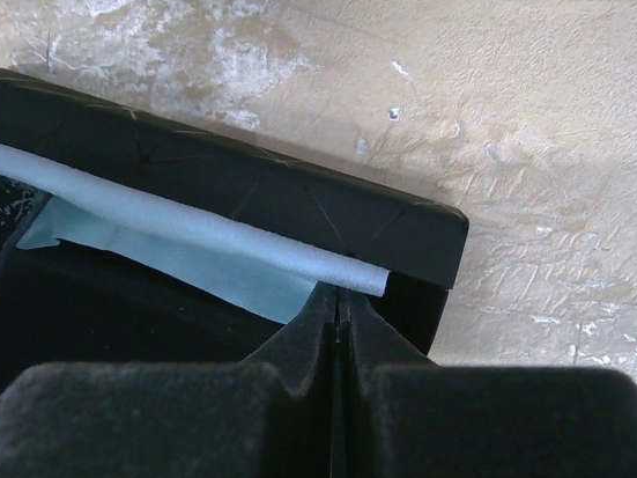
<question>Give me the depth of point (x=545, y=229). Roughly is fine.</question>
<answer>roughly 14 cm</answer>
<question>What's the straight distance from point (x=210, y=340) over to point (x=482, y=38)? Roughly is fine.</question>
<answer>roughly 13 cm</answer>
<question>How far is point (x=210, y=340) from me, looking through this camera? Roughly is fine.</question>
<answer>roughly 15 cm</answer>
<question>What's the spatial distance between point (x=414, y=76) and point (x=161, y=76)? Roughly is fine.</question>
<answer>roughly 8 cm</answer>
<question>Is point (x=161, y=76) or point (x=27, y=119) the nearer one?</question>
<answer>point (x=27, y=119)</answer>
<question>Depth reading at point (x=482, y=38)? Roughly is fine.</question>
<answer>roughly 13 cm</answer>
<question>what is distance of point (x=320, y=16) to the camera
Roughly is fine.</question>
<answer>roughly 14 cm</answer>
